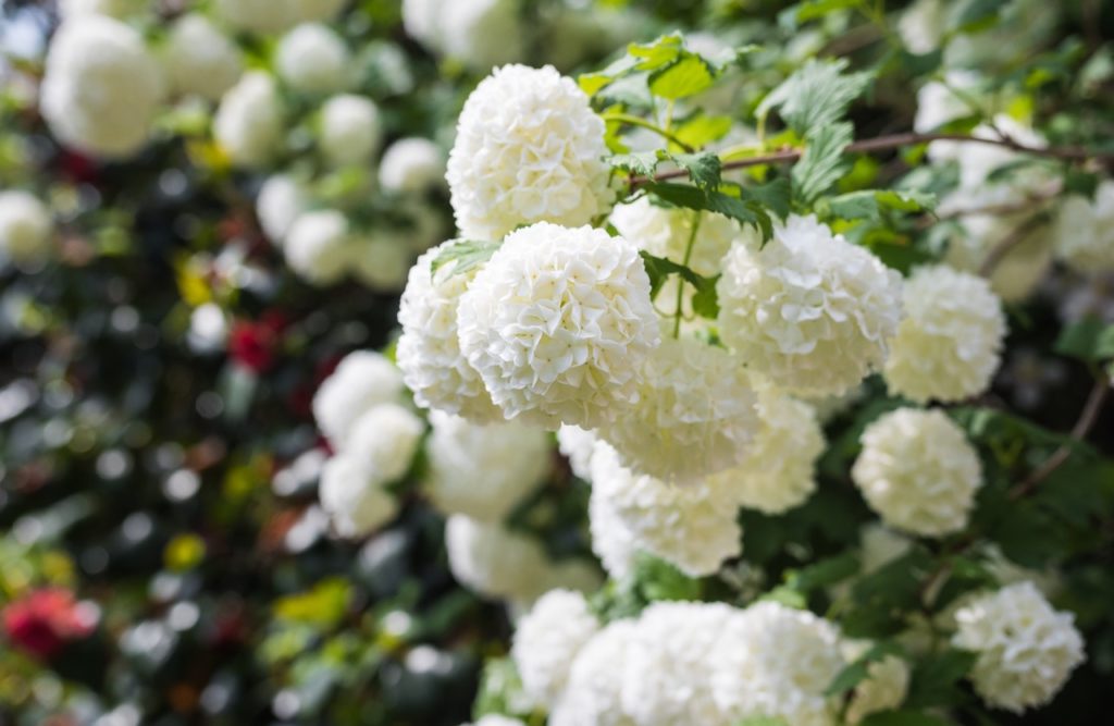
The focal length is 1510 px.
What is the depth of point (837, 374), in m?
0.581
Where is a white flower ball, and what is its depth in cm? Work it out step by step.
Pixel: (559, 324)
Opposite edges: (553, 427), (566, 229)
Apparent size = sqrt((566 - 553)^2 + (427 - 229)^2) = 198 px
Real size: about 6.9 cm
Depth = focal length * real size / apparent size = 1510 * 6.9 / 198 = 52.6 cm
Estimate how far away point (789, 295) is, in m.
0.568
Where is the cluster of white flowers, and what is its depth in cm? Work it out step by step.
Pixel: (807, 308)
Opposite edges: (723, 270), (888, 344)
Apparent size = sqrt((888 - 723)^2 + (344 - 270)^2) = 181 px
Real size: about 6.9 cm
Depth = focal length * real size / apparent size = 1510 * 6.9 / 181 = 57.6 cm
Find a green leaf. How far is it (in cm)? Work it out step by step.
Pixel: (821, 161)
Opposite edges: (801, 200), (843, 123)
Apparent size = sqrt((843 - 801)^2 + (200 - 123)^2) = 88 px
Real size: about 3.7 cm
Depth = focal length * real size / apparent size = 1510 * 3.7 / 88 = 63.5 cm
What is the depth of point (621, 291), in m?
0.527
